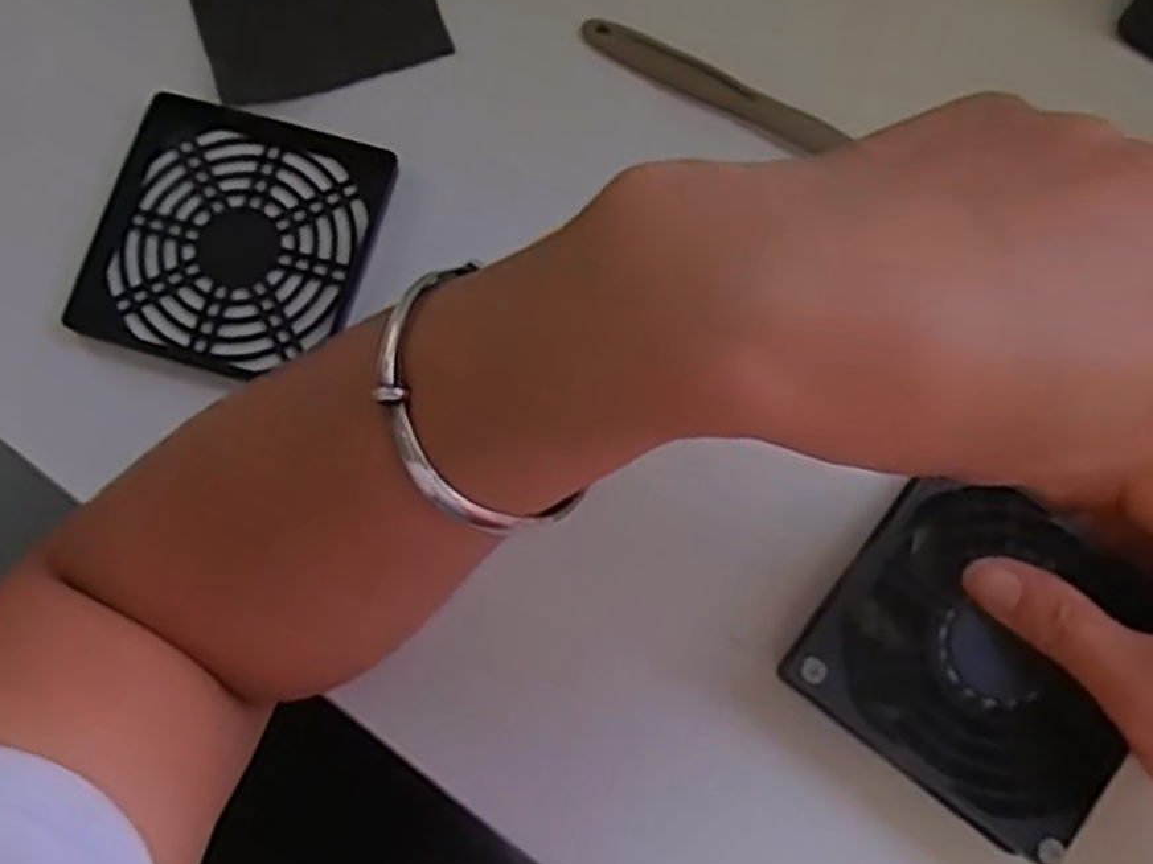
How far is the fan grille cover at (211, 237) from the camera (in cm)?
39.5
